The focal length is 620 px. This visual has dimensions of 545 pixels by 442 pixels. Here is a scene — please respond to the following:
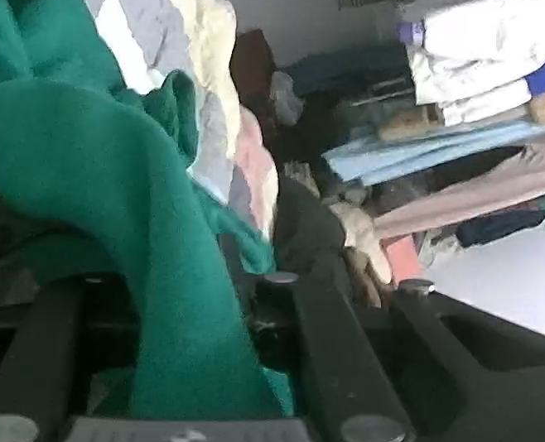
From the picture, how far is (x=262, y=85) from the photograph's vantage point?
2.71m

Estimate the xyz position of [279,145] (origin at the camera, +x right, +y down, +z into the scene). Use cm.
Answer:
(3.1, -32.6, 270.1)

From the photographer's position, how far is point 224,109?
109.2cm

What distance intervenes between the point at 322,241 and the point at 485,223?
4.411 feet

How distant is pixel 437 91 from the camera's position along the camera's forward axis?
1881 mm

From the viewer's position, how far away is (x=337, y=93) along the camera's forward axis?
286.4cm

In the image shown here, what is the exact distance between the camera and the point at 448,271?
111.96 inches

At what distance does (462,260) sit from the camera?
2866mm

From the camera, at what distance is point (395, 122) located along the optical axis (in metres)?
2.20

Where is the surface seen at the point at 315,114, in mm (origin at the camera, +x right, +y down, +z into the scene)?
(192, -468, 2756)

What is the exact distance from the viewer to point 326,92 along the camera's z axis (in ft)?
9.49

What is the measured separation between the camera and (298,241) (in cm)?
131.0

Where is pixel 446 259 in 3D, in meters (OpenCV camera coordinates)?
(0.806, 0.197, 2.848)
